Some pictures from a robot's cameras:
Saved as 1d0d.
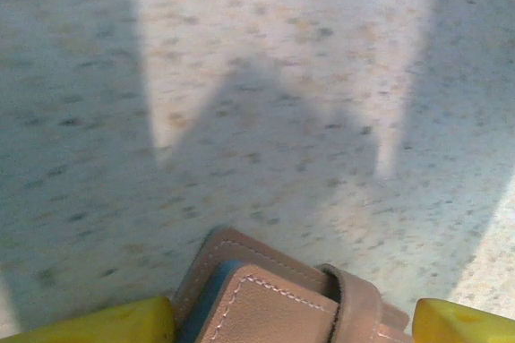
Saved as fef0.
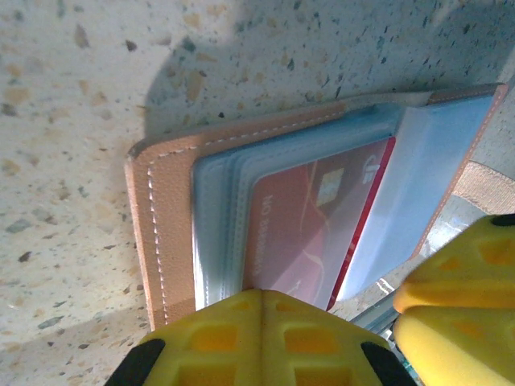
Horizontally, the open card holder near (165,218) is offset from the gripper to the left.
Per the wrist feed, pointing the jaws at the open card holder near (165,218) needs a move up.
